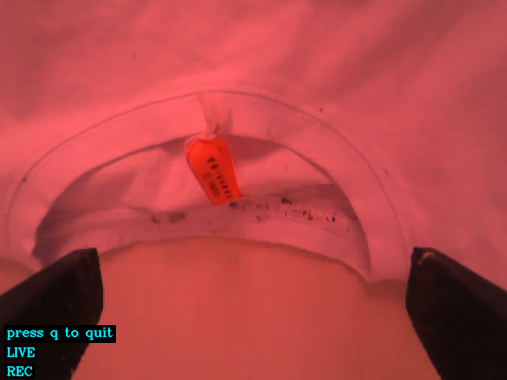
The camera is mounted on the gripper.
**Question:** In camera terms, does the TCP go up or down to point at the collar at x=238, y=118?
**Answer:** Up

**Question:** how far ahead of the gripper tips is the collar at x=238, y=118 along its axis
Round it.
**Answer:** 9cm

